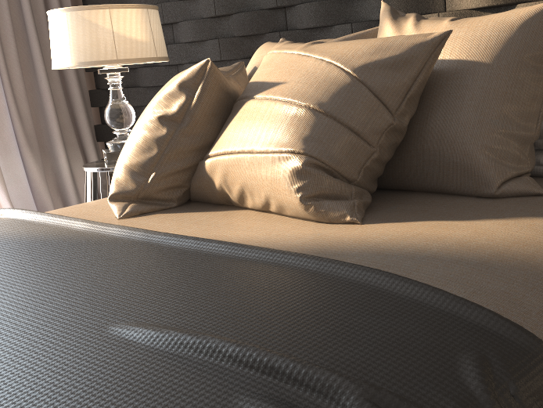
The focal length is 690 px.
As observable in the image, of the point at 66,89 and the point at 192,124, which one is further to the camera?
the point at 66,89

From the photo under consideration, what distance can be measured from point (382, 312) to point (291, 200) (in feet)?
1.99

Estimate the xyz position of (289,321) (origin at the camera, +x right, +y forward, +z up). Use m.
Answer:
(0.02, 0.93, -0.16)

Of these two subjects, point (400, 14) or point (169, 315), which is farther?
point (400, 14)

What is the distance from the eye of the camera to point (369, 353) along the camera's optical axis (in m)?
0.83

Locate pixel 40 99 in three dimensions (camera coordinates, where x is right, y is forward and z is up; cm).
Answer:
(-123, 396, 56)

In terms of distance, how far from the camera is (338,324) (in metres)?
0.91

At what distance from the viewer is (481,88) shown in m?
1.57

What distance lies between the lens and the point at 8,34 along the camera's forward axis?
383cm

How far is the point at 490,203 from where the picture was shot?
1495 millimetres

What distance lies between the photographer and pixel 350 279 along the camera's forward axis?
1.05m

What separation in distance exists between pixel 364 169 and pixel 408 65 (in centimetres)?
26

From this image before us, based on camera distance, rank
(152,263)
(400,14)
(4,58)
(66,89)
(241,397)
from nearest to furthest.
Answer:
(241,397) < (152,263) < (400,14) < (4,58) < (66,89)

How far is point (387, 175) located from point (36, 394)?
1.09 m

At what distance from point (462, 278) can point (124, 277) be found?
562mm

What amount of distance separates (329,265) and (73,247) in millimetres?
607

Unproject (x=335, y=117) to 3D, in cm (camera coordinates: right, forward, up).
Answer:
(14, 153, 19)

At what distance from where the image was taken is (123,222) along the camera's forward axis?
1745mm

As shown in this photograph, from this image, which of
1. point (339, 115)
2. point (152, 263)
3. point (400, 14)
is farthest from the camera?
point (400, 14)

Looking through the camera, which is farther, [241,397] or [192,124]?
[192,124]

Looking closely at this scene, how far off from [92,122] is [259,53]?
2.14m

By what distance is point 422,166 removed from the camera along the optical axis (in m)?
1.64

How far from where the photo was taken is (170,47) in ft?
11.5
